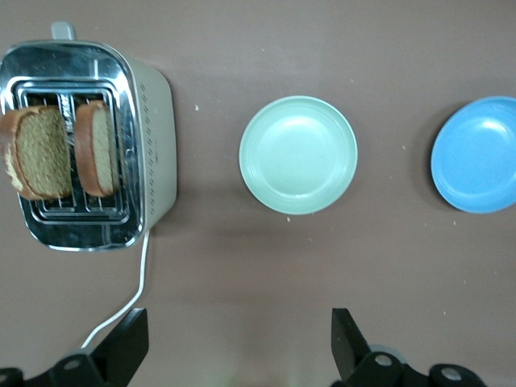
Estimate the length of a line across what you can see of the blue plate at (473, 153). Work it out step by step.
Physical span ≈ 19.2 cm
Edges: (473, 102), (473, 212)
Span in pixels = 212 - 102 = 110 px
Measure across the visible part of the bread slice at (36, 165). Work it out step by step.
Physical span ≈ 10.0 cm
Edges: (31, 107), (40, 198)
Span in pixels = √((40 - 31)² + (198 - 107)²) = 91 px
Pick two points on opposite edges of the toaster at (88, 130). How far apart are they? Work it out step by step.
Physical span ≈ 24.4 cm
Edges: (81, 41), (99, 249)
Span in pixels = √((99 - 81)² + (249 - 41)²) = 209 px
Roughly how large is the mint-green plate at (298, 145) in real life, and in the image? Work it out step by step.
Physical span ≈ 20.0 cm
Edges: (298, 96), (298, 214)
Span in pixels = 214 - 96 = 118 px
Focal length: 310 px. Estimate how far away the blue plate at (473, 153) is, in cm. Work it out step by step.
Depth = focal length × physical span / span in pixels = 310 × 19.2 / 110 = 54.1 cm
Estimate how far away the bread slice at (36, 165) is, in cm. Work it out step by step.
Depth = focal length × physical span / span in pixels = 310 × 10.0 / 91 = 34.1 cm
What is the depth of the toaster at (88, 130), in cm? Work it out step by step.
Depth = focal length × physical span / span in pixels = 310 × 24.4 / 209 = 36.2 cm
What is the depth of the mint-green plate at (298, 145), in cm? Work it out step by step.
Depth = focal length × physical span / span in pixels = 310 × 20.0 / 118 = 52.5 cm
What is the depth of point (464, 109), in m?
0.513
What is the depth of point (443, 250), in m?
0.594
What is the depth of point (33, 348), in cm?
63.8
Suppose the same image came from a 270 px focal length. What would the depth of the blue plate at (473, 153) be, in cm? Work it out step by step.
Depth = focal length × physical span / span in pixels = 270 × 19.2 / 110 = 47.1 cm
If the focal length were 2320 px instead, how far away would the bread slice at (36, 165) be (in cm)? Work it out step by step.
Depth = focal length × physical span / span in pixels = 2320 × 10.0 / 91 = 254.9 cm
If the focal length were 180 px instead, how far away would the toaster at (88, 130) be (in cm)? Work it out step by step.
Depth = focal length × physical span / span in pixels = 180 × 24.4 / 209 = 21.0 cm
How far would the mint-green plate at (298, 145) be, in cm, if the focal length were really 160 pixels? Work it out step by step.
Depth = focal length × physical span / span in pixels = 160 × 20.0 / 118 = 27.1 cm
